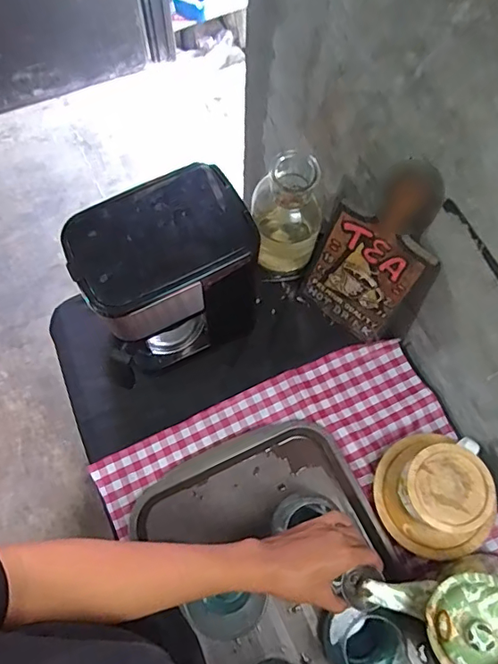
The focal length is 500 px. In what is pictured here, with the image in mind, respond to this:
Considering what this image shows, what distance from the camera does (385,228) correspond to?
24.22 inches

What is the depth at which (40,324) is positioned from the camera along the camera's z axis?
1572 mm

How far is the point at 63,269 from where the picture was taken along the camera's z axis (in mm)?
1642

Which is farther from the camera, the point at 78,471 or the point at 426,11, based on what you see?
the point at 78,471

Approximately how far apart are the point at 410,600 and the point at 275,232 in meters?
0.53

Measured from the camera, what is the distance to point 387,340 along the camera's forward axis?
2.478ft

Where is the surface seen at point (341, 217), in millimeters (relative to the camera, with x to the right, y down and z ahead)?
(118, -147, 647)

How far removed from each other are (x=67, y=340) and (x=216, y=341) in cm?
23.3

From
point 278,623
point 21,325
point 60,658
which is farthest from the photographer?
point 21,325

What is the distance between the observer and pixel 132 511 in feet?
2.22

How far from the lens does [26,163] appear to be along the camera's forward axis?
5.783 feet

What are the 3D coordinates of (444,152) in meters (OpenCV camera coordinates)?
(0.203, -0.186, 0.525)

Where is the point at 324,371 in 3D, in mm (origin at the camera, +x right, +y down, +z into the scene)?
(114, 60, 761)

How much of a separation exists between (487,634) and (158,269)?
0.46m

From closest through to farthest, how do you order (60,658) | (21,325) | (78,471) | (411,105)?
(60,658) → (411,105) → (78,471) → (21,325)

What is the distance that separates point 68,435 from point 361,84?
3.965 feet

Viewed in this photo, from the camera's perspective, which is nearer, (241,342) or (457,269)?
(457,269)

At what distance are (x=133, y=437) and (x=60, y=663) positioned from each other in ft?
1.40

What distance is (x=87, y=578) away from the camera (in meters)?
0.39

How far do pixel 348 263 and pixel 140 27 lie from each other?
169.6cm

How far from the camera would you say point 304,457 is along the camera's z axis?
2.331ft

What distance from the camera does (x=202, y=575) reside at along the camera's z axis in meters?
0.45

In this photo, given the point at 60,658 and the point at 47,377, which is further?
the point at 47,377
